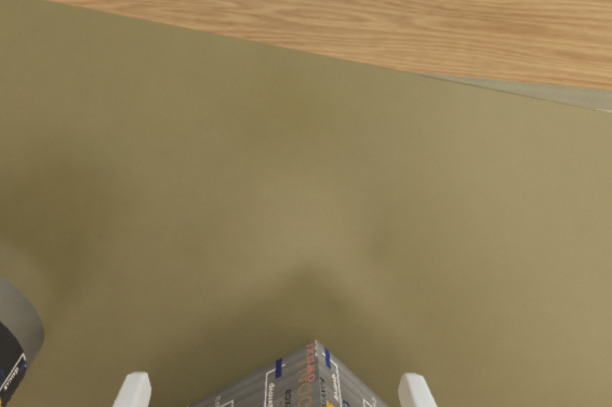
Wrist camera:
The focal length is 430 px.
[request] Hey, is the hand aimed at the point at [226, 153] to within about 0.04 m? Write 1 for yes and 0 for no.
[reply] 0
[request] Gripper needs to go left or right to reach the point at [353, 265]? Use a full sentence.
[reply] Relative to the gripper, the point at [353, 265] is on the right.
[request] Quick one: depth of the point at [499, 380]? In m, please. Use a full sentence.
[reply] The point at [499, 380] is at a depth of 0.184 m.
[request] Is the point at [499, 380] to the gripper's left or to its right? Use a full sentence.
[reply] With the gripper as reference, the point at [499, 380] sits to the right.
